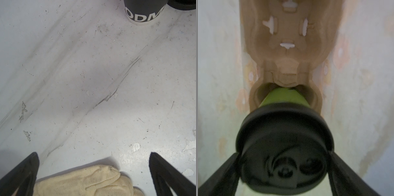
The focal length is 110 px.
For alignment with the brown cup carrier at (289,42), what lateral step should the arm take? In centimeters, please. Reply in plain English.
I'd say 1.1 centimeters to the right.
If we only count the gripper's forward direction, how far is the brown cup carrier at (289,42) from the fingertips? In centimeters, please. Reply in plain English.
Approximately 9.8 centimeters.
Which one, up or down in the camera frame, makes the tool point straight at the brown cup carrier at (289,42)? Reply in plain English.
Needs to go up.
